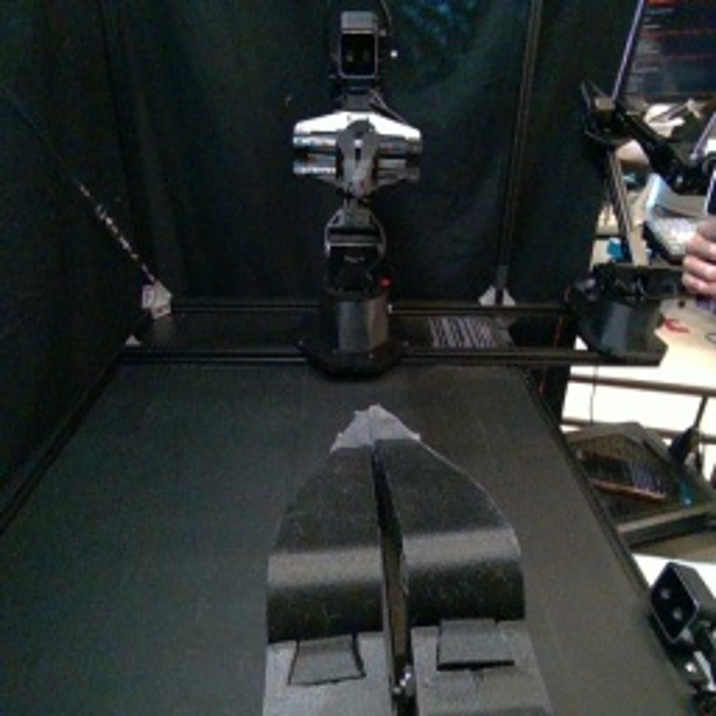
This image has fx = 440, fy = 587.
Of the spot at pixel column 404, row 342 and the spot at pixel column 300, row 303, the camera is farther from the spot at pixel column 300, row 303.
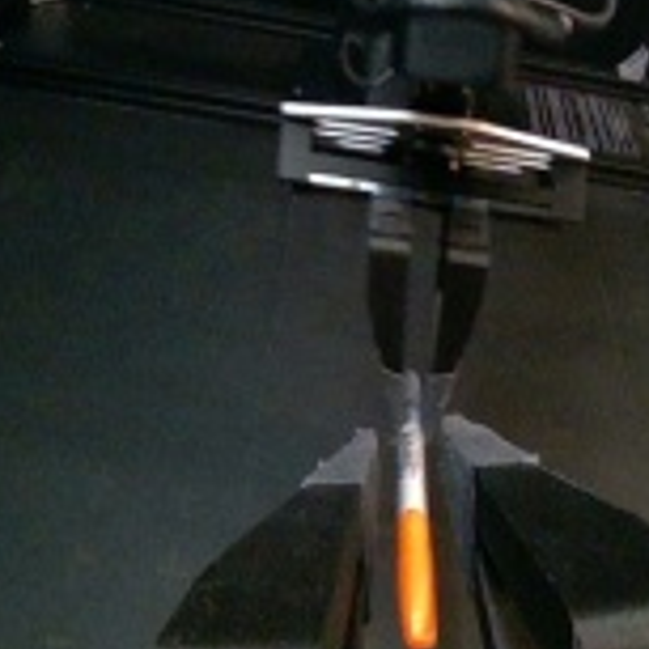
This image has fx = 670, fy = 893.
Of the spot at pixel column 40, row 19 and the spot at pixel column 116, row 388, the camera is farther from the spot at pixel column 40, row 19.
